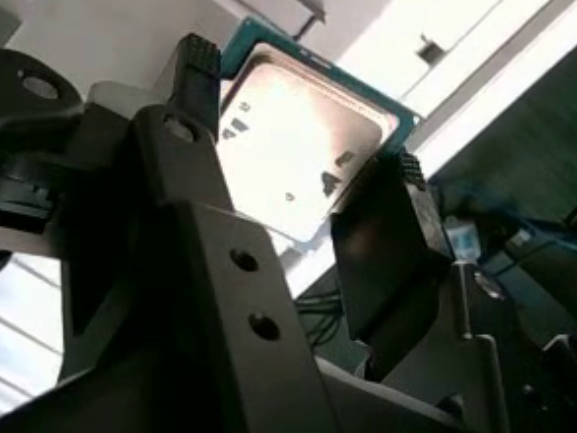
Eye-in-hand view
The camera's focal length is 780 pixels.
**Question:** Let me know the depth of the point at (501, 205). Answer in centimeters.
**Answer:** Close to 136.8 centimeters.

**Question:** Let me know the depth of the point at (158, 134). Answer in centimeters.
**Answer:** Close to 10.7 centimeters.

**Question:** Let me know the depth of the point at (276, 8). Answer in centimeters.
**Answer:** Close to 28.6 centimeters.

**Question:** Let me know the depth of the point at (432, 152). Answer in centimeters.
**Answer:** Close to 33.7 centimeters.

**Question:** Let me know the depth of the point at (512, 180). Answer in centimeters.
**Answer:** Close to 134.0 centimeters.

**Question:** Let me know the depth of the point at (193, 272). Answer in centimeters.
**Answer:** Close to 8.4 centimeters.

